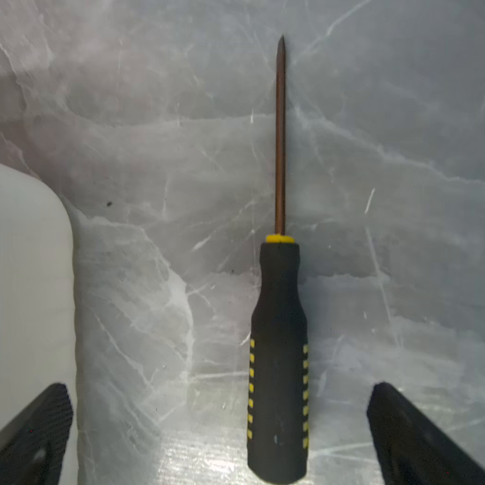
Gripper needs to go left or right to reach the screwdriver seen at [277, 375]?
That's right.
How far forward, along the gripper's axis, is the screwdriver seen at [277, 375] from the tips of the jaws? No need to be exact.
3 centimetres in the pointing direction.
